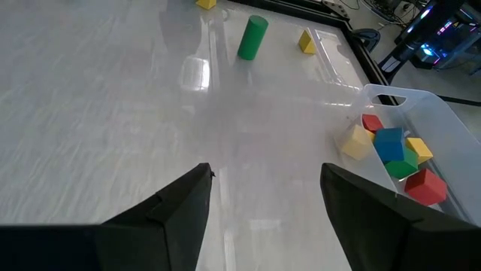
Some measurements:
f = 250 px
(1) If I flick the yellow block near 415,143 sideways toward whichever left-or-right border of the image is closest, does it go right or left?
Solution: right
(2) Going to the green cylinder near 256,27 after the large yellow cube near 356,147, would the gripper head left or right?
Solution: left
(3) Moving a pointer leftward across the image, is the green cylinder near 256,27 reached after the large yellow cube near 356,147?
Solution: yes
